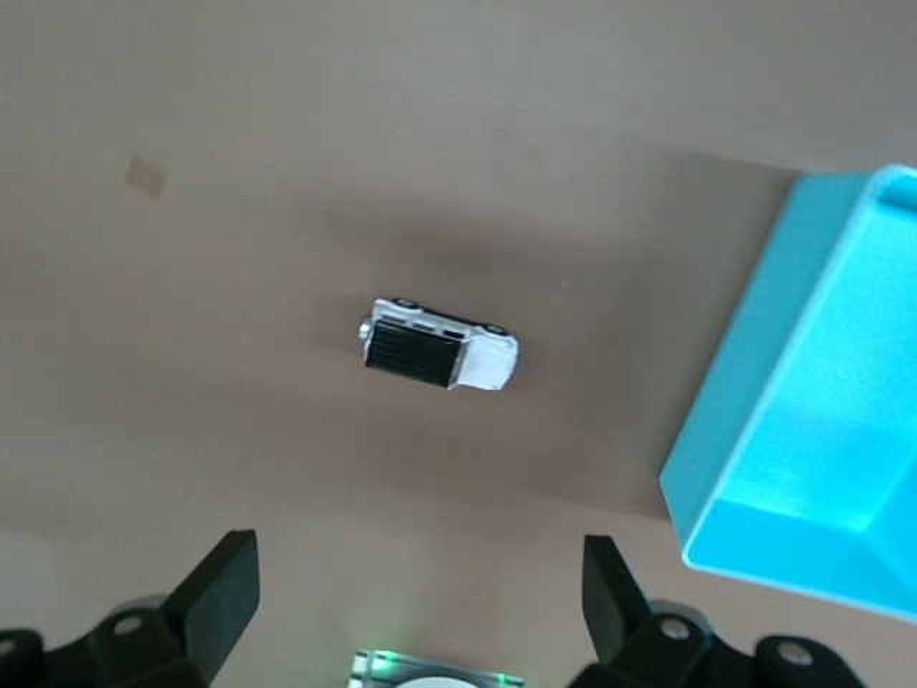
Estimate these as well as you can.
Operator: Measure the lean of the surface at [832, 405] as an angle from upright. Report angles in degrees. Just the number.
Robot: 90
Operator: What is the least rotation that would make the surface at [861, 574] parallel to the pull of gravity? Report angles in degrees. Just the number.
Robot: 3
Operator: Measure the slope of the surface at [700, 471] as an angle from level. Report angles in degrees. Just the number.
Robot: 85
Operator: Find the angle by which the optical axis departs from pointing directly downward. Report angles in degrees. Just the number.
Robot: 21
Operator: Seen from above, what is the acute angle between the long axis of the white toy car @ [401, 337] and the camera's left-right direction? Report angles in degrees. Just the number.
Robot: 16
